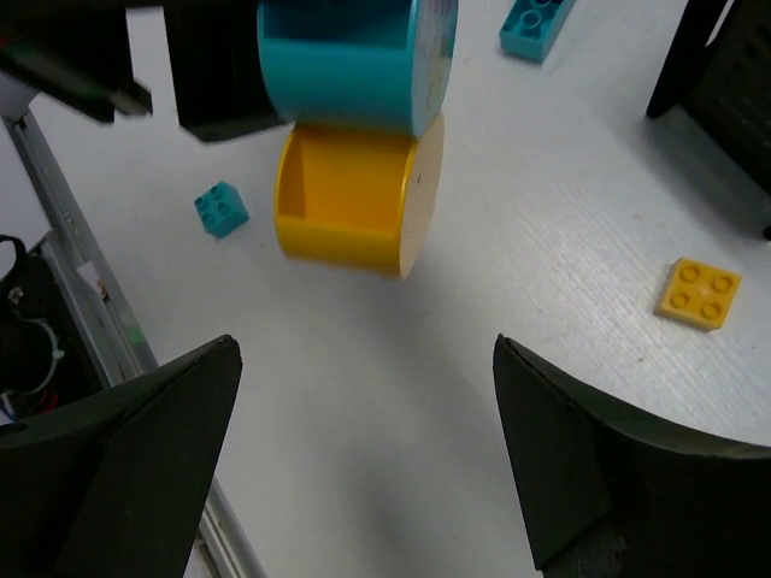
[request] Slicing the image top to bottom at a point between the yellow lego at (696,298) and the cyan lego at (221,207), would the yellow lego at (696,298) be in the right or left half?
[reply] right
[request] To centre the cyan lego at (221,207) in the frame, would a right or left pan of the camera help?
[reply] left
